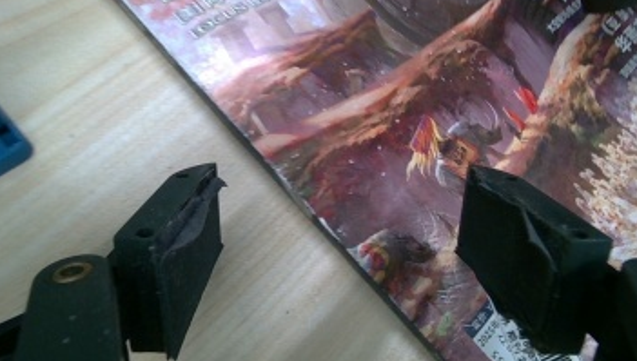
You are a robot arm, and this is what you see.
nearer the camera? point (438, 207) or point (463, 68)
point (438, 207)
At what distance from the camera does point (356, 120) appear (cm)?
13.6
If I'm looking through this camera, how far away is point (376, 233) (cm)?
12.3
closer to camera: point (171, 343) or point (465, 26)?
point (171, 343)
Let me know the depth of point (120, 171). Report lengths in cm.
11.1
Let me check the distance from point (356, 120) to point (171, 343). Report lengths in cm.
9.2
